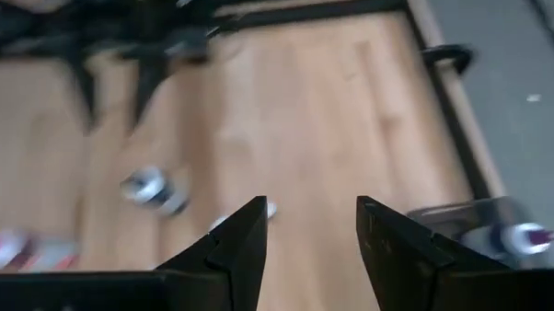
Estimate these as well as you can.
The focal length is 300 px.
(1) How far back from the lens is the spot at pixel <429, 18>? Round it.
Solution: 0.47 metres
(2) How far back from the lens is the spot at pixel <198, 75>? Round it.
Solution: 0.45 metres
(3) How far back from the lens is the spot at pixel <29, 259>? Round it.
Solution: 0.30 metres
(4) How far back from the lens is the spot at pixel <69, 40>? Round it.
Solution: 0.27 metres
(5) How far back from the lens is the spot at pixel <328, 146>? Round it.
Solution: 0.41 metres
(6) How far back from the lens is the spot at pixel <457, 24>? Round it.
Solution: 1.52 metres
